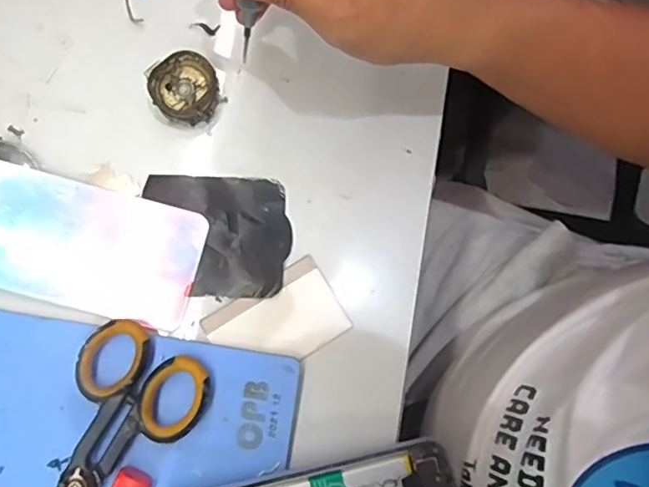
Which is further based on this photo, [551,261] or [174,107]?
[551,261]

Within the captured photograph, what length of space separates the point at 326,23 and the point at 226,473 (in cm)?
24.2

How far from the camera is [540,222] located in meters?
0.57

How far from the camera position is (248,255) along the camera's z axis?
337 mm

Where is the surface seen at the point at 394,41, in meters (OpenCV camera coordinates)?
(0.033, -0.097, 0.273)

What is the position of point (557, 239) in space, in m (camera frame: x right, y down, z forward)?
(0.195, -0.004, 0.495)

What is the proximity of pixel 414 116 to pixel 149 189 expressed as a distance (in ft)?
0.57

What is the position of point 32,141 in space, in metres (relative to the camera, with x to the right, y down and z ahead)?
(-0.181, -0.063, 0.334)

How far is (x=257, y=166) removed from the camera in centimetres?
35.0

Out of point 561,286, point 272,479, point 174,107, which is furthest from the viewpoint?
point 561,286

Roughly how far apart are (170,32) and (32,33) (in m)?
0.09

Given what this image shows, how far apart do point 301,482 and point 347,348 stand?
0.256 ft

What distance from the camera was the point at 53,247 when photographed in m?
0.33

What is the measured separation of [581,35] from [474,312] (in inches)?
10.01

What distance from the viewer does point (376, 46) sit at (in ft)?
0.89

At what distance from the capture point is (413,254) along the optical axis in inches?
13.88

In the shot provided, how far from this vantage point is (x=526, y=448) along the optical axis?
331mm

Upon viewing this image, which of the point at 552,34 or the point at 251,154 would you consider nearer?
the point at 552,34

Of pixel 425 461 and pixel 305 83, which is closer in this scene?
pixel 425 461

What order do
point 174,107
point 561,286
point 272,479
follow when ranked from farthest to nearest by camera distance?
point 561,286 > point 174,107 > point 272,479

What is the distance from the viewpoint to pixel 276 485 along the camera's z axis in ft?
0.98

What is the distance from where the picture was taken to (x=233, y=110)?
35.5 cm

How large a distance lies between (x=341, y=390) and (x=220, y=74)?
21.0 cm
